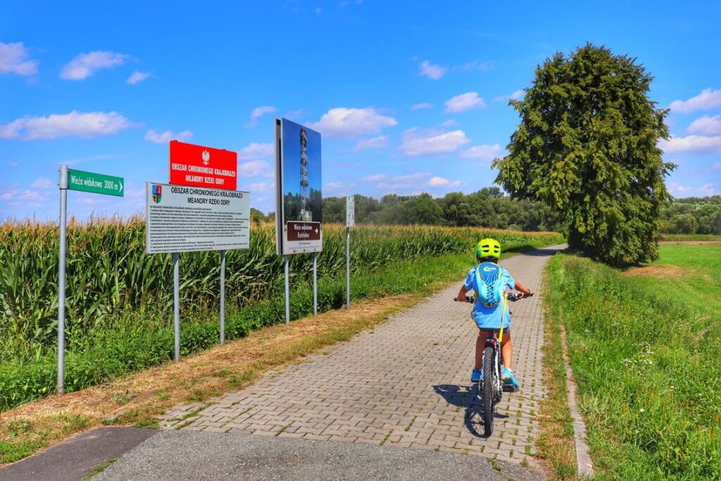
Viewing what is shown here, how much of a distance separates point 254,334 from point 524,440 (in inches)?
246

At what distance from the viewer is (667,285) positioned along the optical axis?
30.5 m

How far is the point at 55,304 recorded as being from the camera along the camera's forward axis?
8.38m

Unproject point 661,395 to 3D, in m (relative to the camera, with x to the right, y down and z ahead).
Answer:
(3.31, 1.70, 5.75)

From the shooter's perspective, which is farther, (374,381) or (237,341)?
(237,341)

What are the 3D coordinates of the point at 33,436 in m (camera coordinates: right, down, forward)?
(-2.92, 1.75, 4.68)

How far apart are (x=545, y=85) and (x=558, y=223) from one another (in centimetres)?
1033

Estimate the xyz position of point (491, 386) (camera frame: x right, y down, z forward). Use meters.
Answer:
(1.20, 1.34, 4.79)

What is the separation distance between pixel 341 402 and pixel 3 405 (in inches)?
149

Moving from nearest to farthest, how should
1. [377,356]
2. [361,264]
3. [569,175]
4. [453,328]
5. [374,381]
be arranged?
[374,381] < [377,356] < [453,328] < [361,264] < [569,175]

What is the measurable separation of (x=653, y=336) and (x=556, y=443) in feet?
19.8

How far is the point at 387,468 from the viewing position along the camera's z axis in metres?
3.99

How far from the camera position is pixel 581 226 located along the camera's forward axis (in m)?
34.4

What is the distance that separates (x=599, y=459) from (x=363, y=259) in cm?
1502

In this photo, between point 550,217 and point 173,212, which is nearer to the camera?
point 173,212

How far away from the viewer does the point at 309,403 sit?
5.66 m

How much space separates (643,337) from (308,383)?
624cm

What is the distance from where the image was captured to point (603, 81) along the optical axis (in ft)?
118

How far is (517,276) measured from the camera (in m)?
22.7

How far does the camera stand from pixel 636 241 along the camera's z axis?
115 ft

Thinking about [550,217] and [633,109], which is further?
[550,217]

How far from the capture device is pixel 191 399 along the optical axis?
5.76m

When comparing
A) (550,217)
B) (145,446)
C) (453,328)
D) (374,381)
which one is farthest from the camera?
(550,217)
